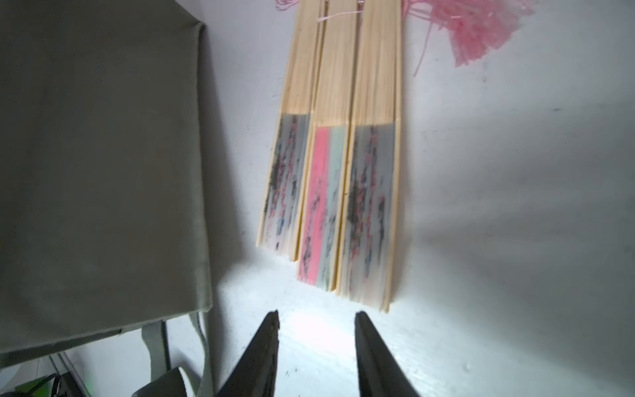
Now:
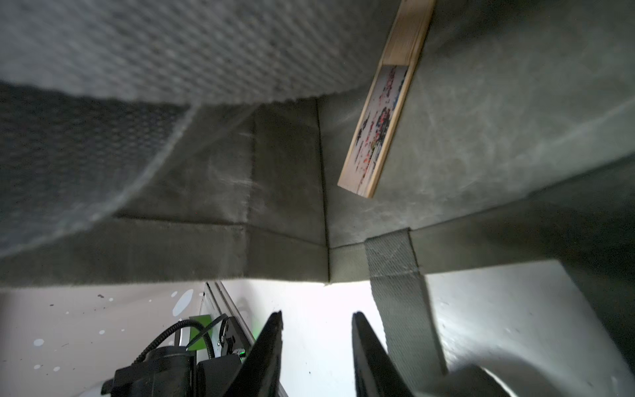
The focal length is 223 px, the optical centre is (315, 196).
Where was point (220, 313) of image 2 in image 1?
[56, 371]
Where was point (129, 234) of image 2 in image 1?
out of view
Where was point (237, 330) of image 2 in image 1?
[69, 385]
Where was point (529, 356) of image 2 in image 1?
[188, 360]
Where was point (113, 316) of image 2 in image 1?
out of view
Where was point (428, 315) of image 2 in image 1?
[163, 347]
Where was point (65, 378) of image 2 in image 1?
out of view
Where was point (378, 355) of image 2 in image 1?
on the gripper
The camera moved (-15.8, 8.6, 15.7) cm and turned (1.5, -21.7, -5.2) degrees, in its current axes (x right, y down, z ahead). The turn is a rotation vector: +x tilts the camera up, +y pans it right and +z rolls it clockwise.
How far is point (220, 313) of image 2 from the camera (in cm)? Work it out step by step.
In image 1: (56, 371)
Lens distortion: small, but non-square pixels can throw off triangulation
Depth ≈ 46.1 cm
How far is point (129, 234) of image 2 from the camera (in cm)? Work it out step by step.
In image 1: out of view, so can't triangulate
Depth ≈ 10.6 cm
